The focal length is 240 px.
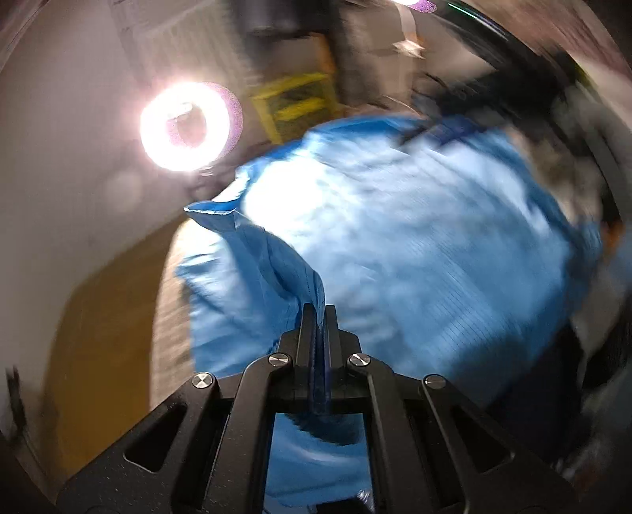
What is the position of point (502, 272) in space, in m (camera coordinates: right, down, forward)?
(0.194, 0.023, 0.200)

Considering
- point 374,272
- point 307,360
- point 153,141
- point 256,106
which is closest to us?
point 307,360

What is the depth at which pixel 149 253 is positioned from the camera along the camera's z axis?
1.303 meters

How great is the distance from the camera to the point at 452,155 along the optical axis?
1.264ft

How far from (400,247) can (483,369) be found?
17.0 centimetres

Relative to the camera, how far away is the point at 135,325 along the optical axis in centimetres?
83.9

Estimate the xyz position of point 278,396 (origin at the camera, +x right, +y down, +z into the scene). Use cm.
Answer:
(-1.3, 5.0, 7.1)

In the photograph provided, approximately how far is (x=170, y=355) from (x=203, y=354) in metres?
0.082

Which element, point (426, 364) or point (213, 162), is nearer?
point (426, 364)

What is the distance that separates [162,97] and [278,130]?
606 mm

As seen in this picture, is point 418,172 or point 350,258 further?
point 418,172

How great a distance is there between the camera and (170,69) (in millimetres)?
723

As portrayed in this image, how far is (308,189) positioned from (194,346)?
0.342 meters

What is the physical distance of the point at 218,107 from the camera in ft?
2.015

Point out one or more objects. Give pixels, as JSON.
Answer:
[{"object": "sleeve-like strip", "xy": [253, 245]}, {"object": "ring light", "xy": [186, 126]}]

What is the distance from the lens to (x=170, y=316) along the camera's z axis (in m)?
0.351

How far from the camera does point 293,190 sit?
0.476 m

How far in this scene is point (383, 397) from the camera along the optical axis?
0.223 ft
